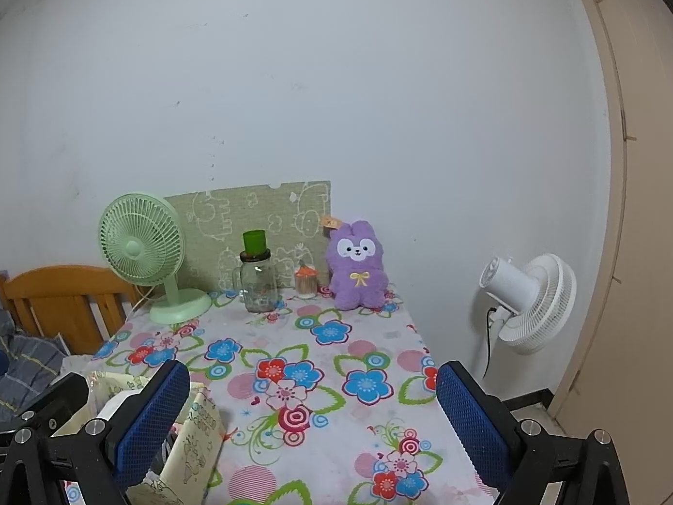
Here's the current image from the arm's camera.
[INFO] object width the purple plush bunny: 124 mm
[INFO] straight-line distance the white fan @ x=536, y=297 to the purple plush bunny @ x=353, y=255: 503 mm
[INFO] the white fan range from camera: 614 mm
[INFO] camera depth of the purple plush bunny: 692 mm
